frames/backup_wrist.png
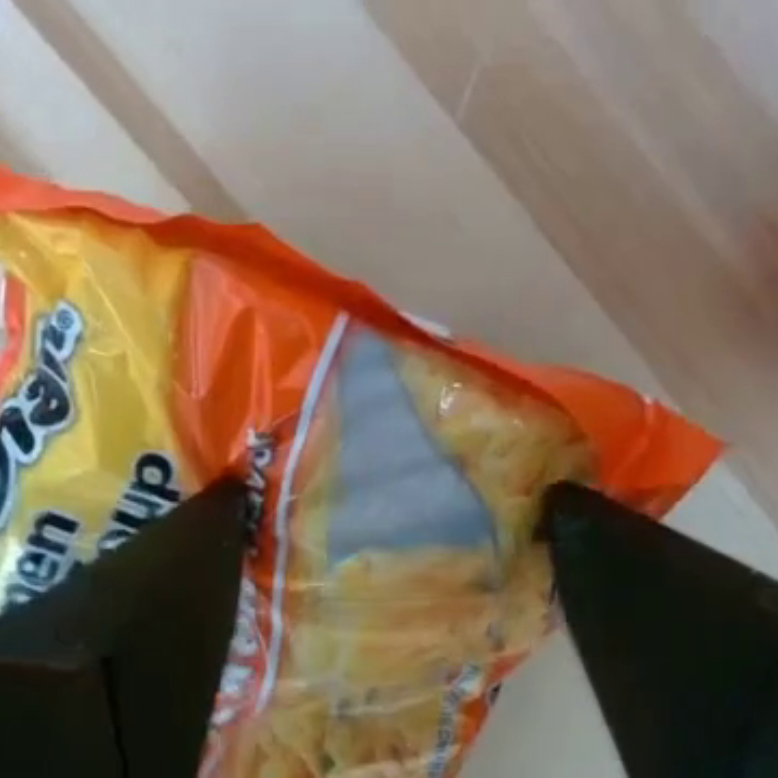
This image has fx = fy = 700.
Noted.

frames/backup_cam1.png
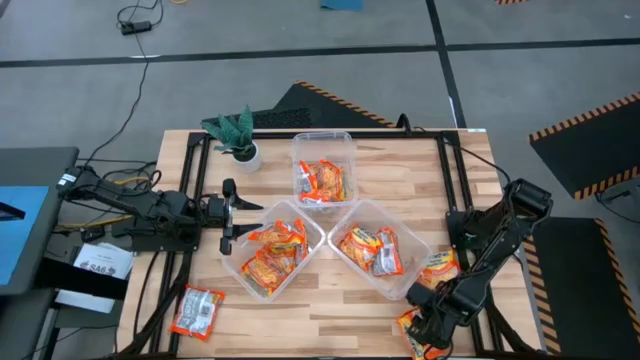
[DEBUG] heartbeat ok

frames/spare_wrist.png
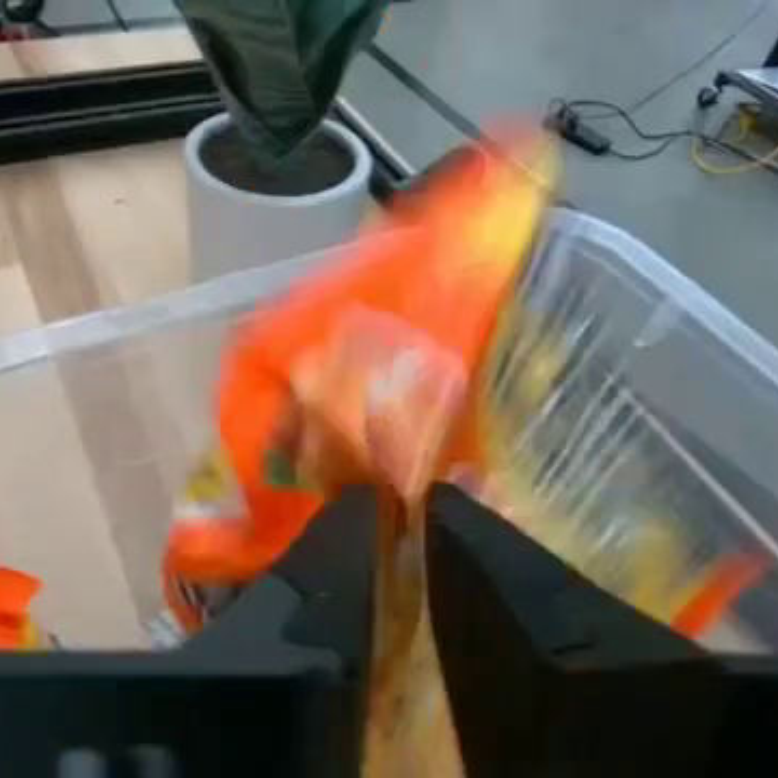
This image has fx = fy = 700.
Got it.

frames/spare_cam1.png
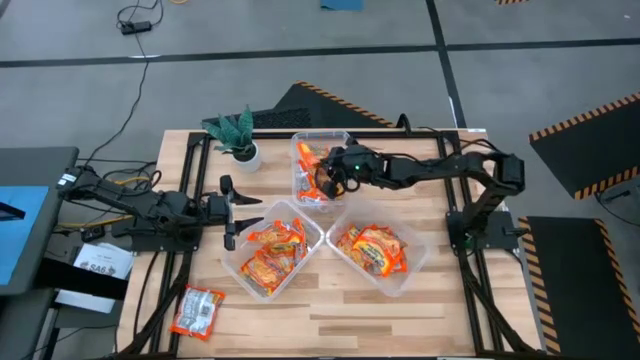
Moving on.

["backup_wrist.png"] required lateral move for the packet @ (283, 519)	Left.
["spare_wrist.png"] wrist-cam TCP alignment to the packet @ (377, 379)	0.3cm to the left and 1.9cm up.
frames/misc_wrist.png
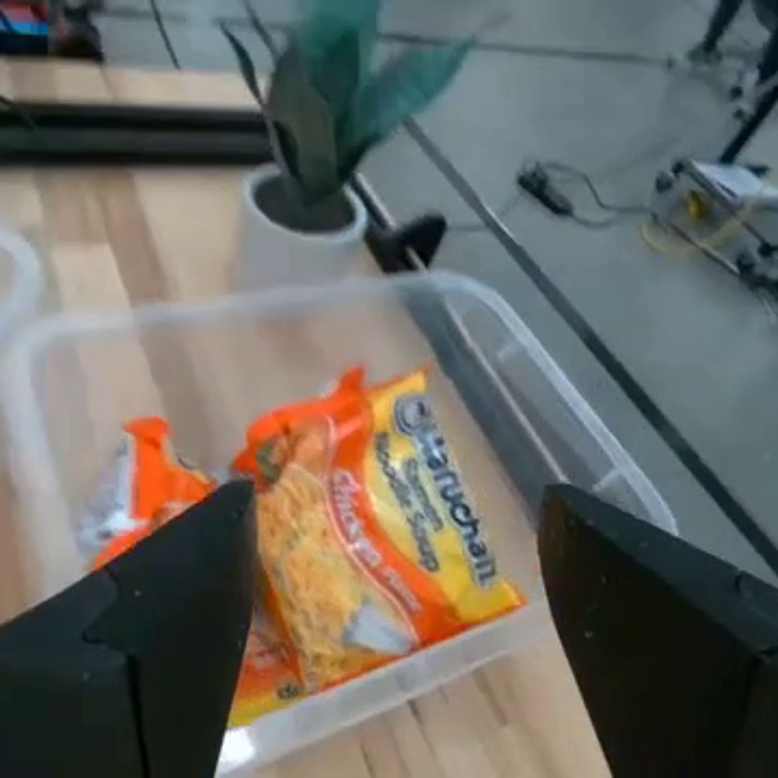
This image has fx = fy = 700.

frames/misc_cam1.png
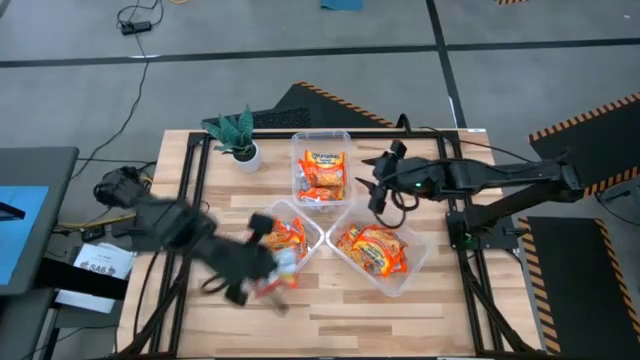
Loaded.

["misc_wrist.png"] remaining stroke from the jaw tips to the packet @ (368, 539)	18.1cm.
